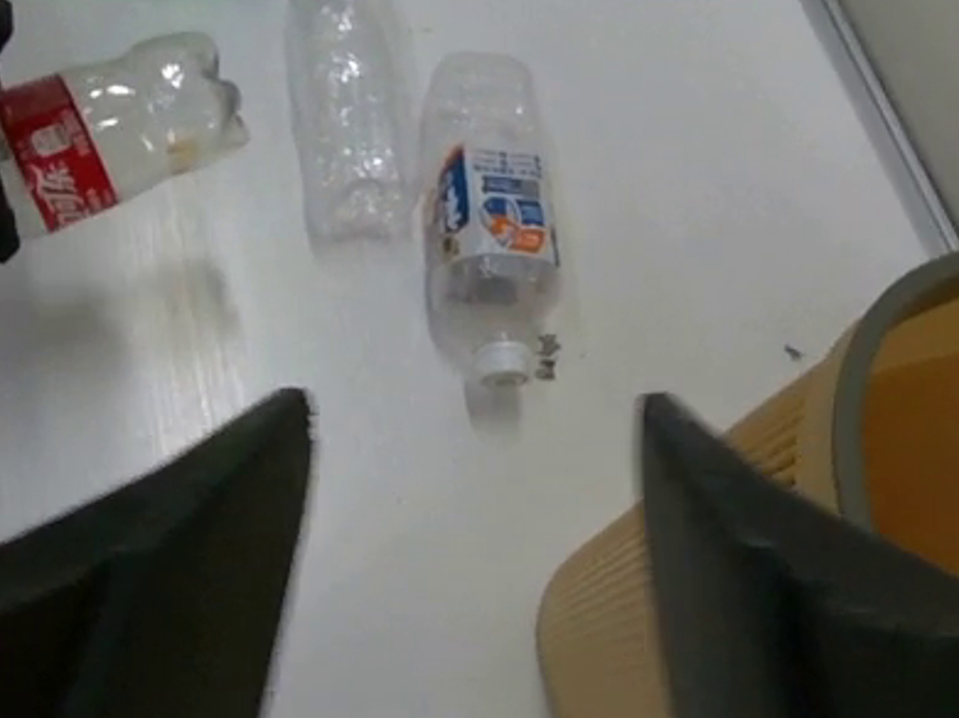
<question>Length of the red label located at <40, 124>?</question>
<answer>0.058 m</answer>
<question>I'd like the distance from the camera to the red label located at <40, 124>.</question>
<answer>0.379 m</answer>
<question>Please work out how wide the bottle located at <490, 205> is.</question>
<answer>0.071 m</answer>
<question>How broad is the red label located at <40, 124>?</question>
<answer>0.029 m</answer>
